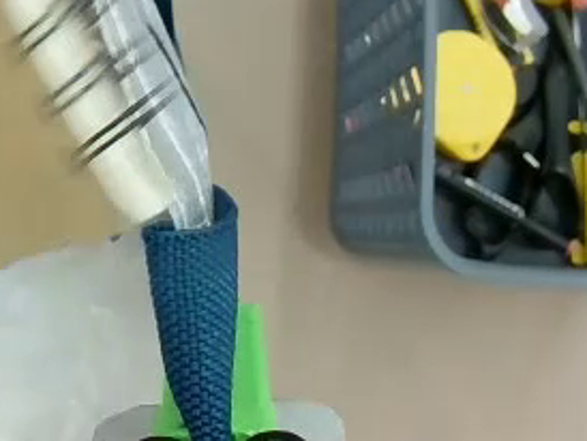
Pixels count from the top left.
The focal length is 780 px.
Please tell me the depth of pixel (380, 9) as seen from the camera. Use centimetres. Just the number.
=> 31.3
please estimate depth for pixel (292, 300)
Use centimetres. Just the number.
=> 36.5
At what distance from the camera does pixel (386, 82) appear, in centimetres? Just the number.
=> 30.3
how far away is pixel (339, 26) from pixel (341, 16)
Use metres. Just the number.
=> 0.007
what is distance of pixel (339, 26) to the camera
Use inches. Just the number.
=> 14.6
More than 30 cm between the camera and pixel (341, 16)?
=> Yep.
